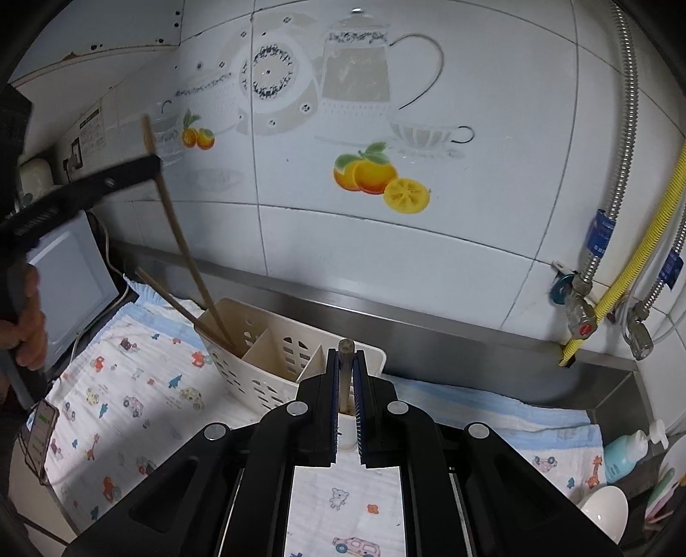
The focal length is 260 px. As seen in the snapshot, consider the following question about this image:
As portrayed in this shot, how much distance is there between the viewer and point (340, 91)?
0.196 m

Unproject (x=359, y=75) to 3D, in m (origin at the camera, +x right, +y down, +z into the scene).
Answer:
(0.016, -0.198, 0.182)

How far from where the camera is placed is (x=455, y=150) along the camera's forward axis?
7.86 inches

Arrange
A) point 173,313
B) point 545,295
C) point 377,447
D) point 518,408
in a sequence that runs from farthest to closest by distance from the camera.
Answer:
point 173,313
point 518,408
point 545,295
point 377,447

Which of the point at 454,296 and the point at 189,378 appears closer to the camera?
the point at 454,296

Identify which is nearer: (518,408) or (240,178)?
(240,178)

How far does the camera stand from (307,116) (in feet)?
0.725

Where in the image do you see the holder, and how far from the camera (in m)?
(274, 364), 0.302 m

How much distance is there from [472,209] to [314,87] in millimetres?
197

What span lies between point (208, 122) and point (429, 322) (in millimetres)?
375

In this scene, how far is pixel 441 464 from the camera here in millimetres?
50

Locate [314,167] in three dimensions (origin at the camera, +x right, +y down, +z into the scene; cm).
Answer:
(-2.9, -13.0, 25.4)

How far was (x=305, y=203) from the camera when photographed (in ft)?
0.933

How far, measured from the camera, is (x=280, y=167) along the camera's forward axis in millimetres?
264

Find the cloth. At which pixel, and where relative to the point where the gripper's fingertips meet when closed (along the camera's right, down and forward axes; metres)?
[128, 398], offset (-0.347, 0.137, 0.168)

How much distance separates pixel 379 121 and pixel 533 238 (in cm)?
19.4

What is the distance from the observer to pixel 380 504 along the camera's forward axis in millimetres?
229

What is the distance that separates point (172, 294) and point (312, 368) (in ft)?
1.242

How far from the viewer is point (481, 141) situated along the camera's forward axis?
0.608 feet
